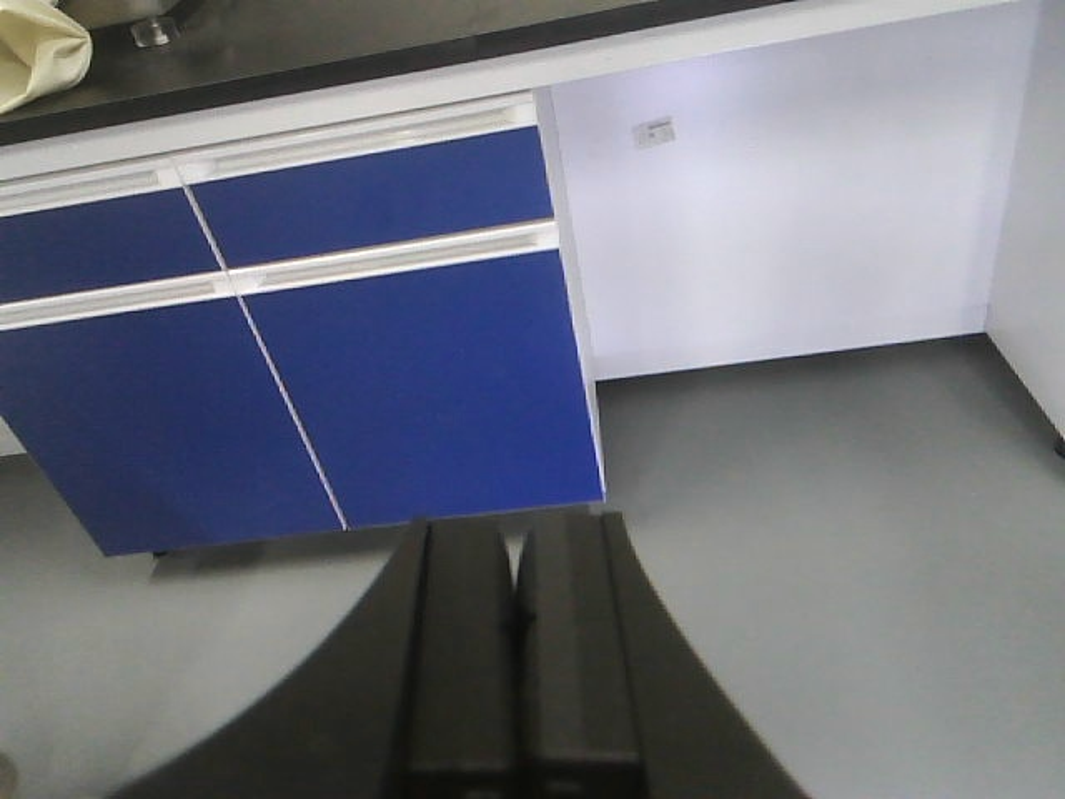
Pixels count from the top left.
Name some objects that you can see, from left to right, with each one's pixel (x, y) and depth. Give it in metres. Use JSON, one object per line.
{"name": "blue cabinet", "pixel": [122, 240], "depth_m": 0.947}
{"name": "small metal object", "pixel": [150, 32], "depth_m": 0.977}
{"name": "blue cabinet", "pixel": [163, 428], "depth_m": 1.117}
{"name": "blue cabinet", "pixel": [456, 388], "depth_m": 1.067}
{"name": "blue cabinet", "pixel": [478, 182], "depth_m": 0.893}
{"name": "white wall outlet", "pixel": [656, 132], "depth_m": 1.204}

